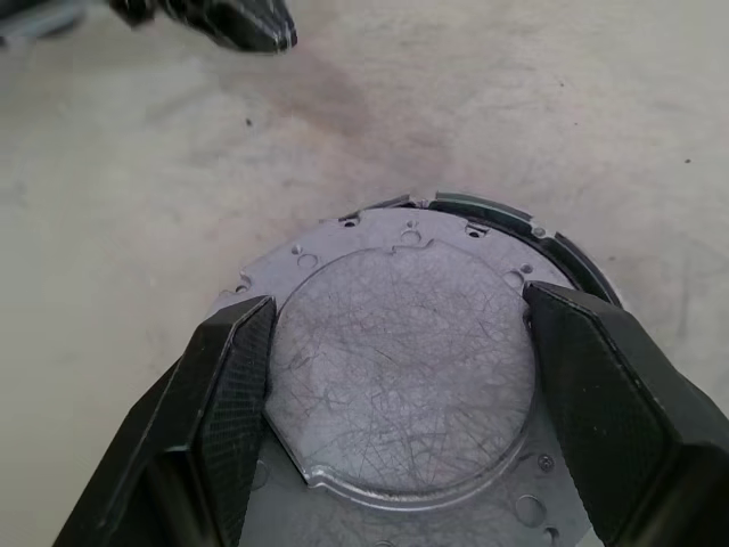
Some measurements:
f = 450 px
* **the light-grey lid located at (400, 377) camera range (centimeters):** 9.1
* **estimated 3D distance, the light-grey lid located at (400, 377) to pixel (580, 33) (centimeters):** 20.1
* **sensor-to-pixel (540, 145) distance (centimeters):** 17.1
